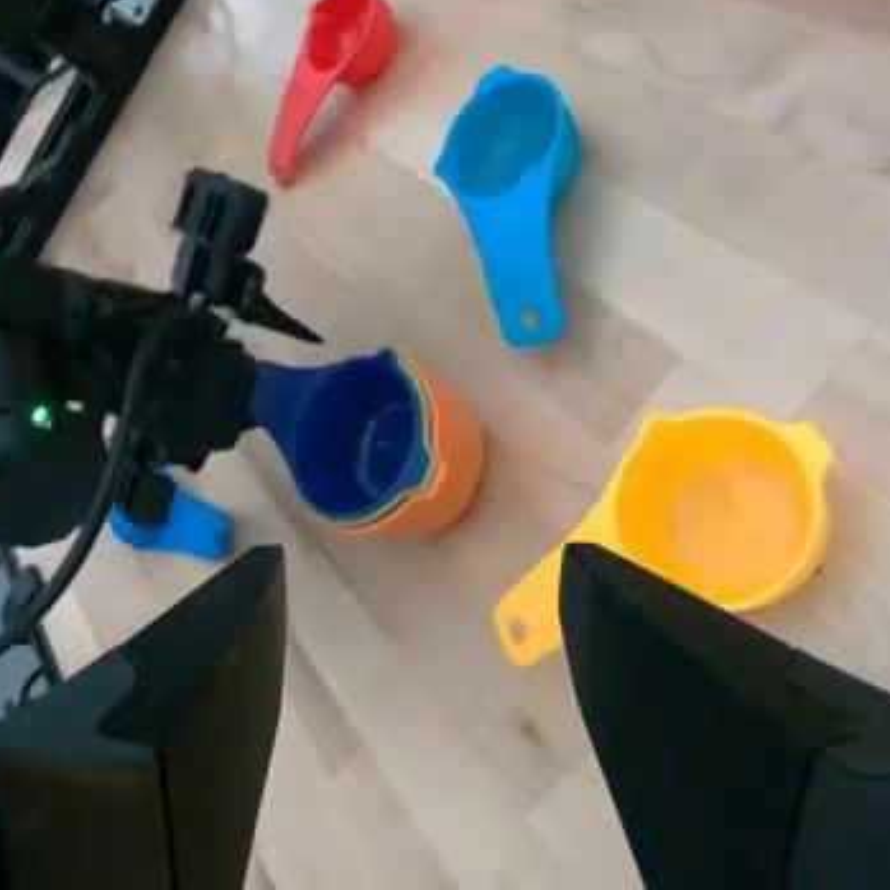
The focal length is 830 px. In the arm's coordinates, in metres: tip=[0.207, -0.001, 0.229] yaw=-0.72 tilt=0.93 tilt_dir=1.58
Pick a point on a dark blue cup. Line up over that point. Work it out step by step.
Dark blue cup: at (350, 432)
Going straight down, the gripper lands at: (837, 635)
Gap right in the image ~ -0.191 m
Gap up in the image ~ 0.101 m
Image right, in the arm's axes = (cos(yaw), sin(yaw)) = (cos(-0.72), sin(-0.72)) = (0.752, -0.659)
Image up, in the arm's axes = (-sin(yaw), cos(yaw)) = (0.659, 0.752)
Move = gap right * image right + gap up * image up = -0.191 * (0.752, -0.659) + 0.101 * (0.659, 0.752) = (-0.077, 0.202) m
Goal = tip + move = (0.207, -0.001) + (-0.077, 0.202) = (0.130, 0.201) m
Length of the move = sqrt((-0.077)**2 + 0.202**2) = 0.216 m
Lined up already (within 0.02 m)? 0.216 >= 0.02, so no
